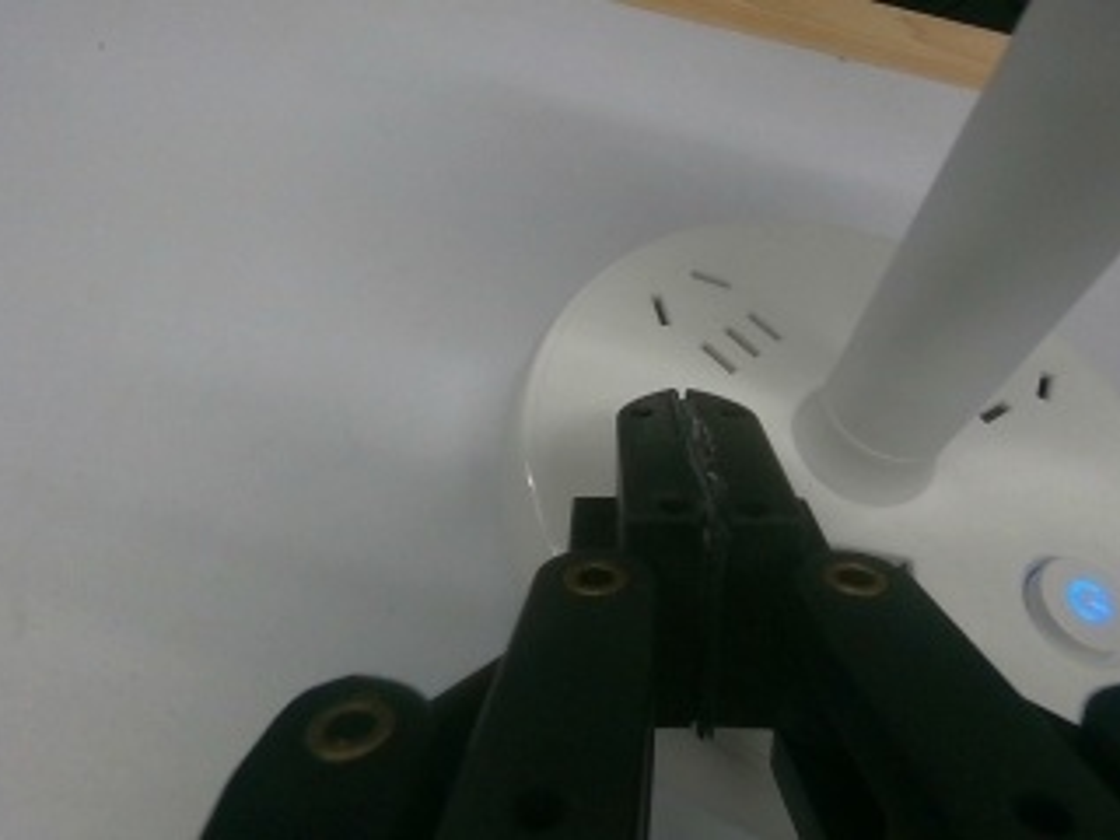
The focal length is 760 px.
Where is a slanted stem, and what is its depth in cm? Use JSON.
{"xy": [1020, 225], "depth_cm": 8.3}
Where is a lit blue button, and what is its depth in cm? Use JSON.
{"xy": [1090, 607], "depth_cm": 11.5}
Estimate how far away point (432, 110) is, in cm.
21.7
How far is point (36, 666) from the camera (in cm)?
11.9
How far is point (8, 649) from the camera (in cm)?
12.0
